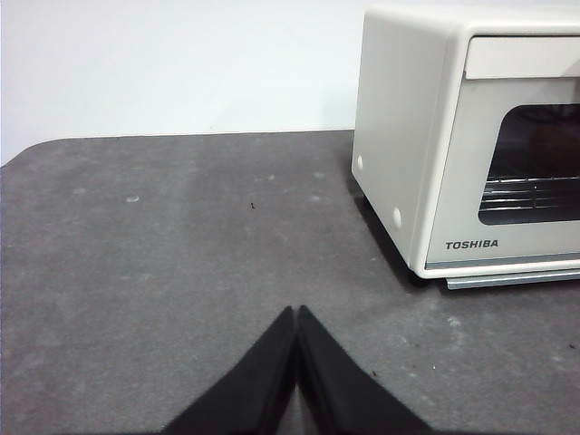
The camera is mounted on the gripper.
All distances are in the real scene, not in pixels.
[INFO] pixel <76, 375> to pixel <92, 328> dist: 1.7 in
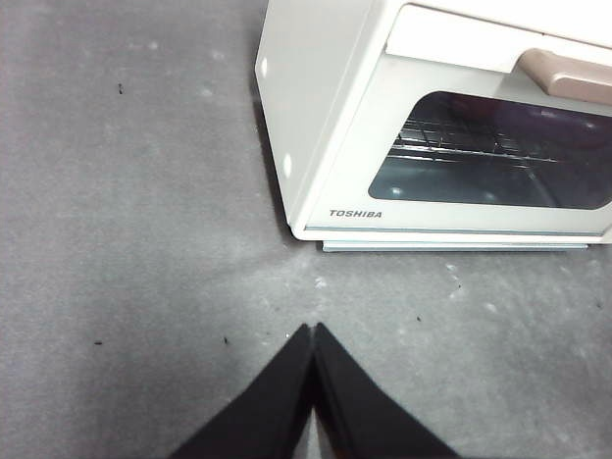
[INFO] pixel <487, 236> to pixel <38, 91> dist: 15.9 in
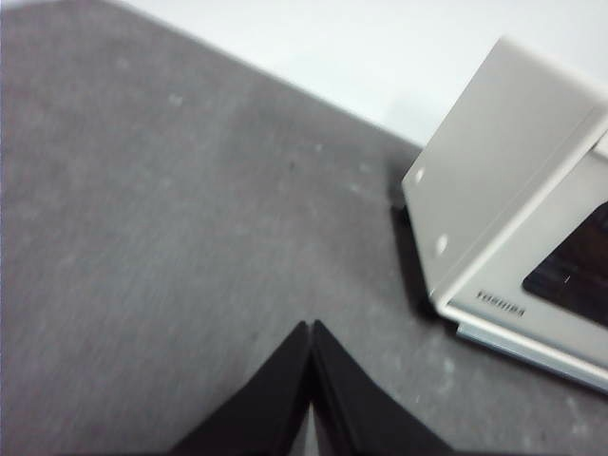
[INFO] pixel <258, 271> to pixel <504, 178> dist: 7.3 in
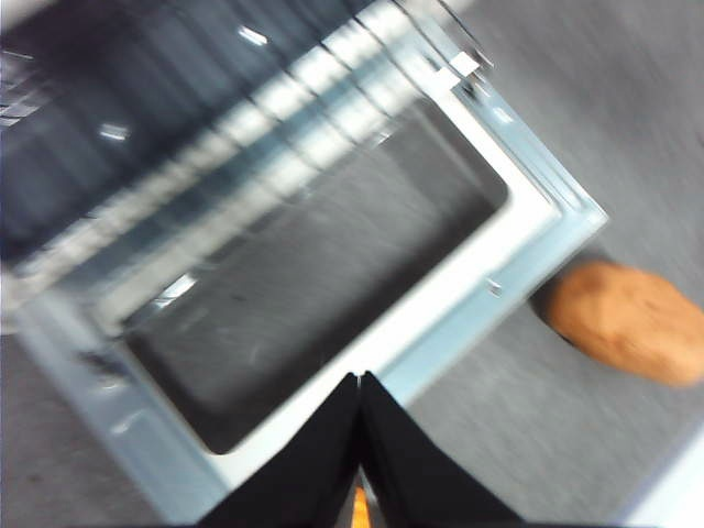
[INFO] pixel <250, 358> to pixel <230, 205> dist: 3.8 in
